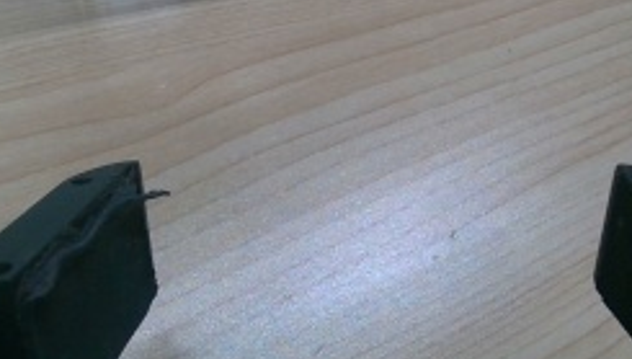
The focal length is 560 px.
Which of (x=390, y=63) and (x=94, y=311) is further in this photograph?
(x=390, y=63)

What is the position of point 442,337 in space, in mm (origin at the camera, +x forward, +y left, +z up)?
(135, -31, -39)

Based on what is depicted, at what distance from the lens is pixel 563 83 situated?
19.6 cm

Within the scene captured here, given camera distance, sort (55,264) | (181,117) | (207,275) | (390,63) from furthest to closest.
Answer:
(390,63), (181,117), (207,275), (55,264)

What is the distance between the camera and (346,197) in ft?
0.506

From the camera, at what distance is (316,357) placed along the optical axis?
5.04 inches

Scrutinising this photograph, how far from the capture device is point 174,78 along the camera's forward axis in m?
0.168

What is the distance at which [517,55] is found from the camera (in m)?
0.200

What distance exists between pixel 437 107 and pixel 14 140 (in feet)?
0.399

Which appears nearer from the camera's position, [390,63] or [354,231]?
[354,231]

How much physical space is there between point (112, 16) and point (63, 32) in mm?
15

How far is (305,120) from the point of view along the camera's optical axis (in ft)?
0.549

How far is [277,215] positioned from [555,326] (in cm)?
7.8

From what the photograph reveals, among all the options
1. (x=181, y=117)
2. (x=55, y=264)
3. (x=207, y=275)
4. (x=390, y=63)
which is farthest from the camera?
(x=390, y=63)

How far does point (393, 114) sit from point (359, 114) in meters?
0.011

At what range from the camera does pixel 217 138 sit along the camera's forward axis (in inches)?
6.25

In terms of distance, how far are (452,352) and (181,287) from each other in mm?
67

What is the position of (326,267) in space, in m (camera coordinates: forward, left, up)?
(0.141, -0.003, -0.022)

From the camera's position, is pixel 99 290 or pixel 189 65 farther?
pixel 189 65

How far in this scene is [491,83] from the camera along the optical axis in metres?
0.189

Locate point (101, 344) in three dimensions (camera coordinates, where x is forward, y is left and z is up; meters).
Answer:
(0.085, 0.032, -0.025)

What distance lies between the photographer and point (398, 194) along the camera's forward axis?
157 mm

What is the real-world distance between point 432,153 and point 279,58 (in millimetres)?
57
